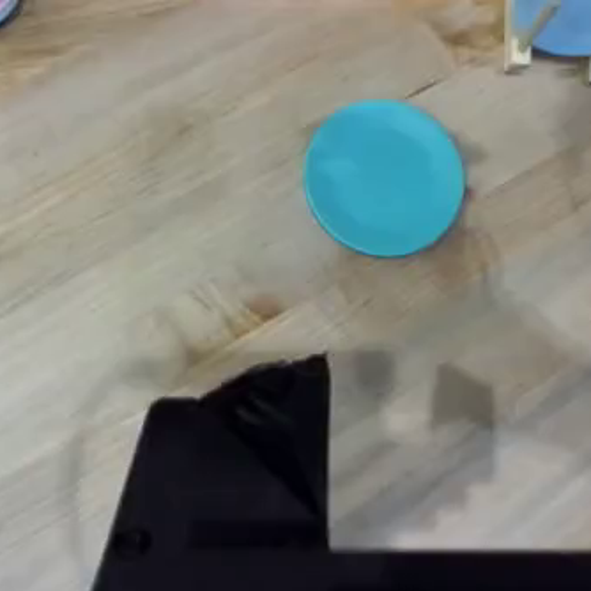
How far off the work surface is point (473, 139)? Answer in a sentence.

Relative to the work surface, the height of point (473, 139) is 0 millimeters.

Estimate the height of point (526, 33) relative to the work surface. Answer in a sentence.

Relative to the work surface, the height of point (526, 33) is 28 millimeters.

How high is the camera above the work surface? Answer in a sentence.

The lens's height over the work surface is 438 millimeters.

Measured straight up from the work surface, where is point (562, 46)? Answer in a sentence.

Point (562, 46) is 17 millimeters above the work surface.

